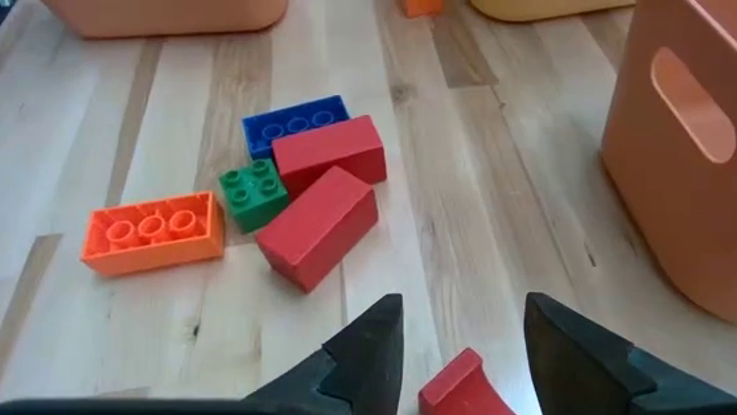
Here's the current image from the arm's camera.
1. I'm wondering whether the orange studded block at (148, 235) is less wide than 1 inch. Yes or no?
No
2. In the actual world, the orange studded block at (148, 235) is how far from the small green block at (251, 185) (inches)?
approx 2.3 inches
